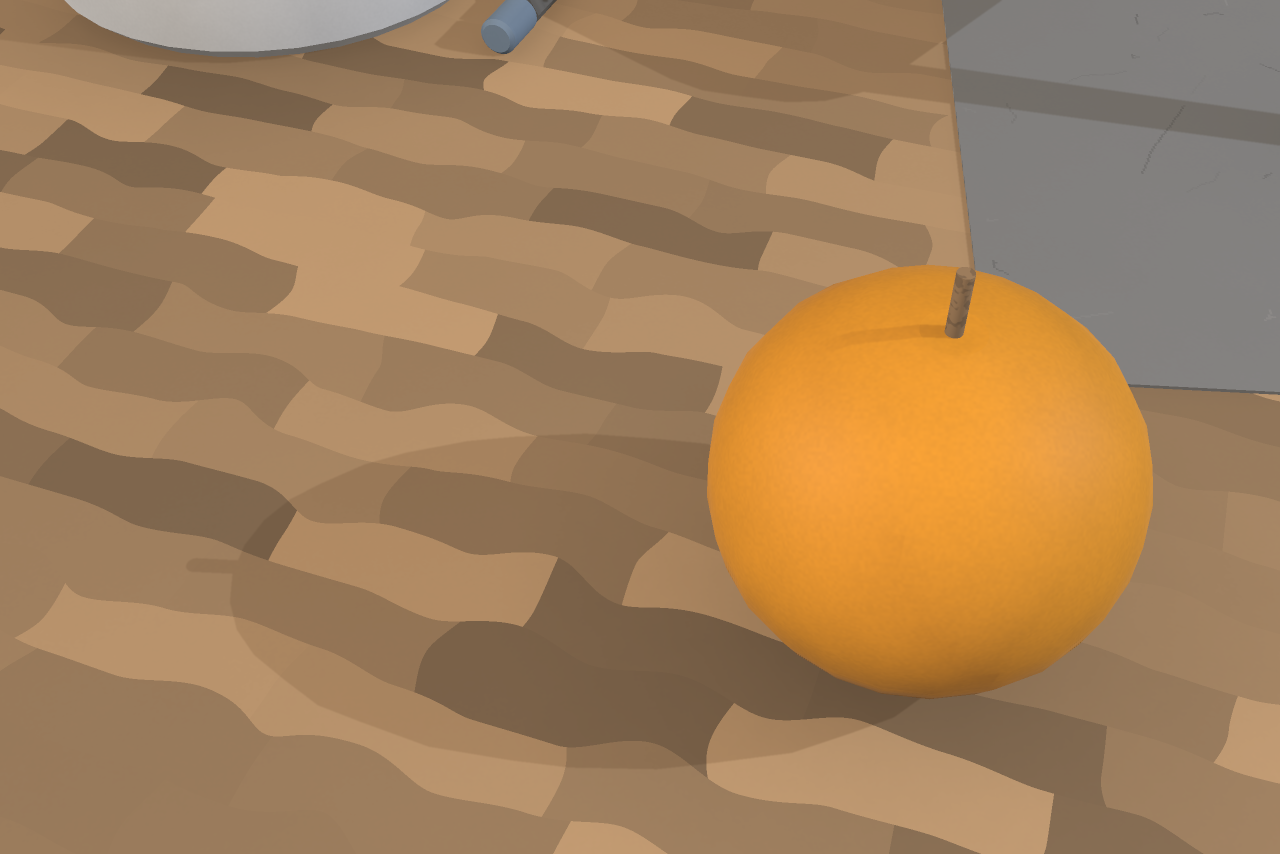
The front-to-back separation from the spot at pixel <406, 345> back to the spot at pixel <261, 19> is 0.059 meters.
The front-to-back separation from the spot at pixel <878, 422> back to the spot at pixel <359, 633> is 0.045 meters.
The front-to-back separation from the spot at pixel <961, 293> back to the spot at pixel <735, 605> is 0.048 meters.
